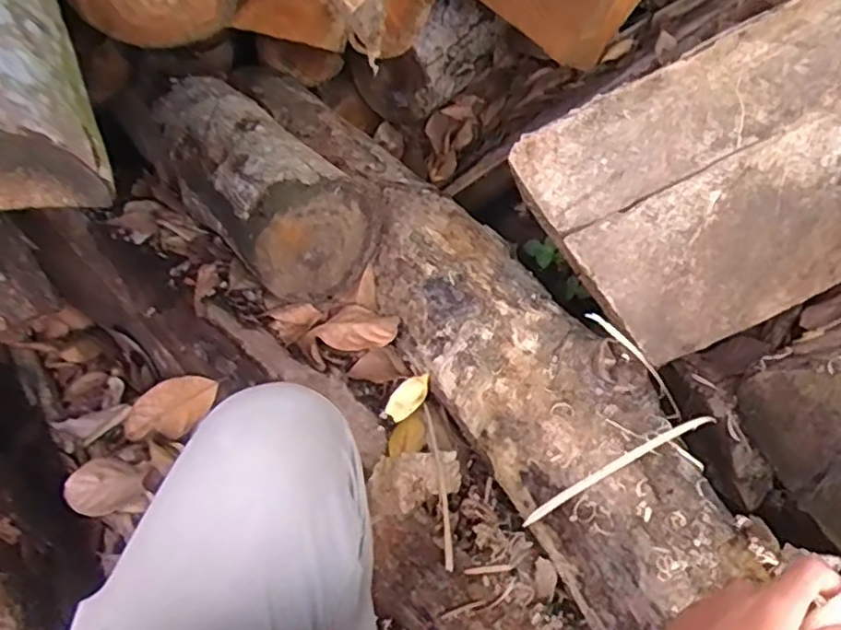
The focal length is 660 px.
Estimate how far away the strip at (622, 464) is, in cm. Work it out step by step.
Edges: (523, 523), (712, 416)
True span ≈ 22.7 cm
Span in the image = √((712 - 523)² + (523 - 416)²) = 217 px
Distance from the camera = focal length × true span / span in the image = 660 × 22.7 / 217 = 69.0 cm
